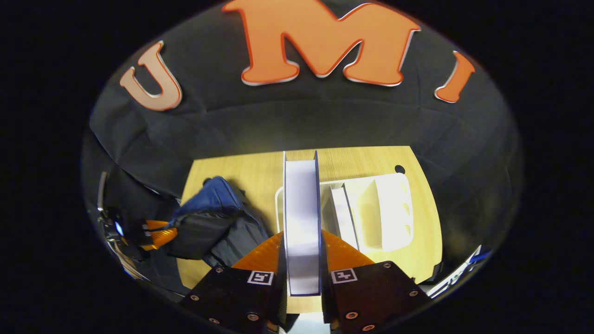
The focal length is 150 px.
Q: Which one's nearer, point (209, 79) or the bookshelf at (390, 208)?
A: Point (209, 79)
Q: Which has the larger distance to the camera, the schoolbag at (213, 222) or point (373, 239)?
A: Point (373, 239)
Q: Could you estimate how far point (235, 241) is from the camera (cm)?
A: Roughly 40.8 centimetres
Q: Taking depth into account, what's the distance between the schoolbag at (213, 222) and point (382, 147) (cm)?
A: Roughly 75.2 centimetres
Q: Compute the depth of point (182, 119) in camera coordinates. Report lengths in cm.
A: Roughly 36.4 centimetres
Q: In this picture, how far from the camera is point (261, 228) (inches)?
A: Roughly 15.9 inches
